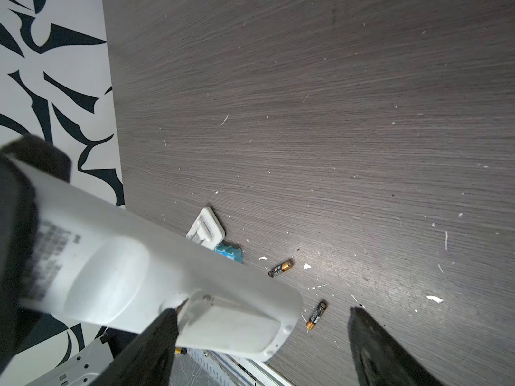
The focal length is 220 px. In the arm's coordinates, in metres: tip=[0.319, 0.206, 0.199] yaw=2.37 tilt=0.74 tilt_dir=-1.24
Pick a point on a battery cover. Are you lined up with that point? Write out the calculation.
Battery cover: at (230, 321)
Where the gripper would land if it went straight down: (369, 222)
Offset right in the image ≈ -0.024 m
Offset up in the image ≈ -0.014 m
Image right, in the arm's axes = (cos(yaw), sin(yaw)) = (cos(2.37), sin(2.37)) = (-0.717, 0.697)
Image up, in the arm's axes = (-sin(yaw), cos(yaw)) = (-0.697, -0.717)
Move = offset right × image right + offset up × image up = -0.024 × (-0.717, 0.697) + (-0.014) × (-0.697, -0.717) = (0.027, -0.007) m
New position = tip + move = (0.319, 0.206) + (0.027, -0.007) = (0.346, 0.199) m
Length of the move = √(0.027² + (-0.007)²) = 0.028 m
Lined up (within 0.02 m)? 0.028 ≥ 0.02, so no
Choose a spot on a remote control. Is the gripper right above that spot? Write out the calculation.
Remote control: at (121, 267)
Where the gripper would land if it went straight down: (369, 222)
Offset right in the image ≈ -0.045 m
Offset up in the image ≈ 0.023 m, after correcting for the viewing angle (in raw pixels, the point is below the landing spot)
Image right, in the arm's axes = (cos(yaw), sin(yaw)) = (cos(2.37), sin(2.37)) = (-0.717, 0.697)
Image up, in the arm's axes = (-sin(yaw), cos(yaw)) = (-0.697, -0.717)
Move = offset right × image right + offset up × image up = -0.045 × (-0.717, 0.697) + 0.023 × (-0.697, -0.717) = (0.016, -0.048) m
New position = tip + move = (0.319, 0.206) + (0.016, -0.048) = (0.335, 0.158) m
Length of the move = √(0.016² + (-0.048)²) = 0.051 m
Lined up (within 0.02 m)? 0.051 ≥ 0.02, so no
